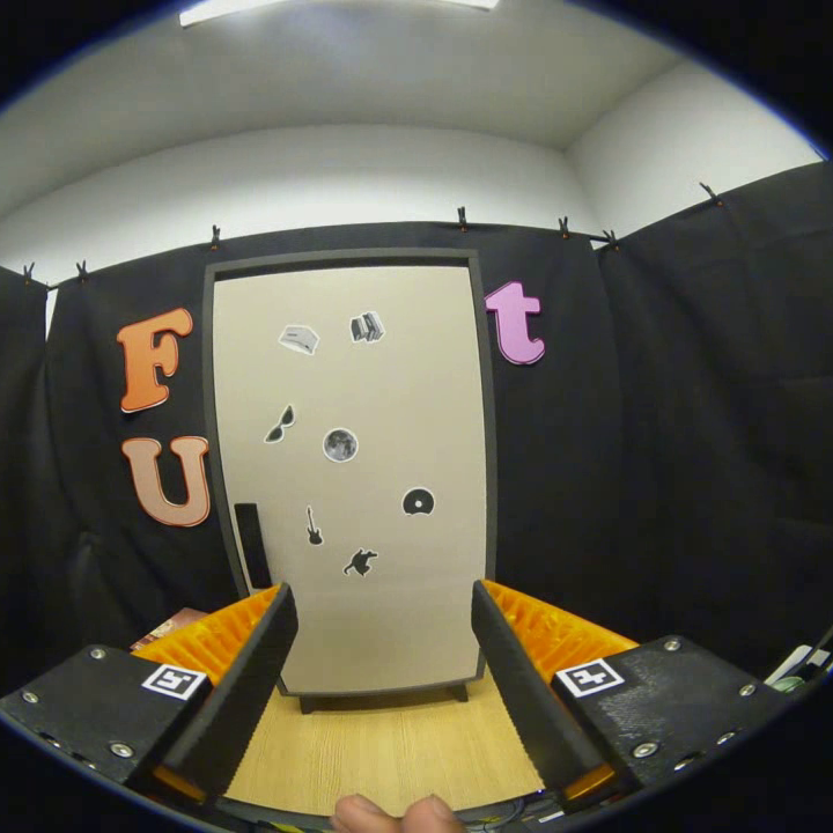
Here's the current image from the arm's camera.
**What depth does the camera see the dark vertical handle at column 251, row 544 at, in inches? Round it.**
It's about 20 in away.

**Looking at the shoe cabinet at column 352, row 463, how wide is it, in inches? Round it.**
It measures about 15 in.

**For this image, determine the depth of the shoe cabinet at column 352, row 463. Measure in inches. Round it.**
The shoe cabinet at column 352, row 463 sits about 21 in away.

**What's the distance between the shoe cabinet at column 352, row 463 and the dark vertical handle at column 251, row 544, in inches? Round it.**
8 in or so.

